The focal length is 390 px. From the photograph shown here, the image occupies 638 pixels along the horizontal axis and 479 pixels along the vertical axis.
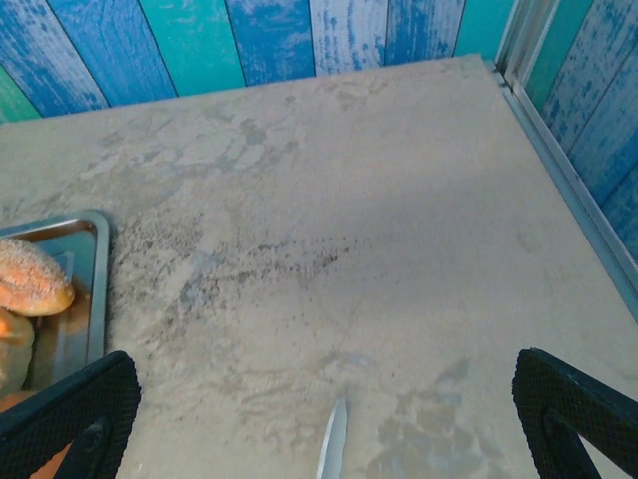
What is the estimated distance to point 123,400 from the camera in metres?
0.089

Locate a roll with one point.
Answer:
[30, 279]

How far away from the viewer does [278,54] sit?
50.0 cm

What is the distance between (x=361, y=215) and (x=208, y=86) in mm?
293

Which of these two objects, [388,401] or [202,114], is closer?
[388,401]

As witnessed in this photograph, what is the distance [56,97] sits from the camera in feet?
1.676

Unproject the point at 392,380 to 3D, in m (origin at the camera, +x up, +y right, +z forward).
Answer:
(-0.113, 0.058, 0.308)

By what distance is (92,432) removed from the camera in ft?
0.266

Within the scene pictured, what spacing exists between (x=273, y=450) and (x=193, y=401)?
0.075m

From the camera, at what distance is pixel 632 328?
0.314m

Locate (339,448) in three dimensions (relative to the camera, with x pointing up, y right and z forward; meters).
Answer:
(-0.156, 0.015, 0.286)

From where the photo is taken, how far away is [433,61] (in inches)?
20.25

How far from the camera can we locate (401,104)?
47.5 cm

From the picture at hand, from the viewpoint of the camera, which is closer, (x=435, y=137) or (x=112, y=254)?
(x=112, y=254)

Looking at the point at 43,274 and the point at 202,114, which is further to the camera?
the point at 202,114

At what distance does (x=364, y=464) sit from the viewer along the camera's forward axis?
0.280 m

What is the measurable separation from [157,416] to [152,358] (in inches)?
1.88

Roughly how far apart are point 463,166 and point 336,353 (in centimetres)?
24.1
